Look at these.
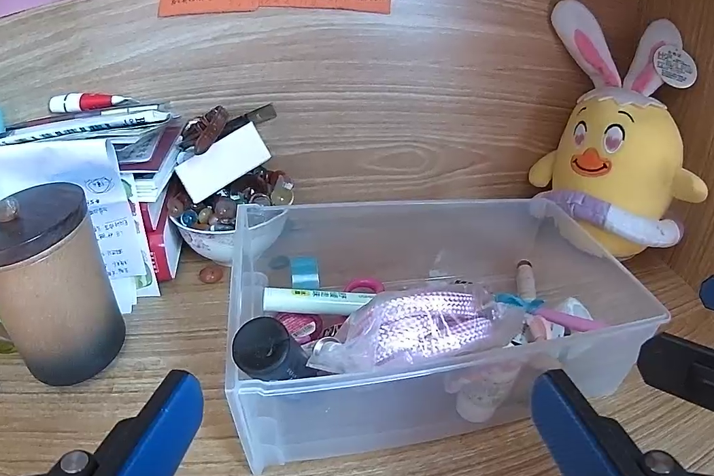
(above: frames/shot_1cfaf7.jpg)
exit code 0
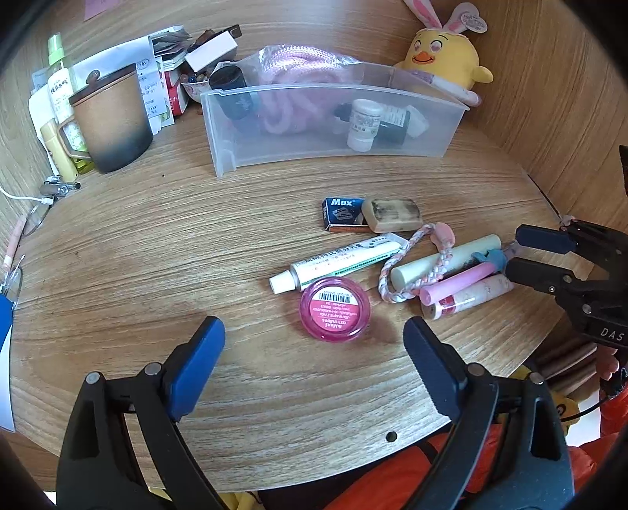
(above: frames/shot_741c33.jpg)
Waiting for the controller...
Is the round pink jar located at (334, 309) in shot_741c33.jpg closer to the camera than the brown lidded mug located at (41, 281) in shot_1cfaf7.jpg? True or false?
True
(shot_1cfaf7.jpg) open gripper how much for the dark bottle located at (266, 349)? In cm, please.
Roughly 3.0 centimeters
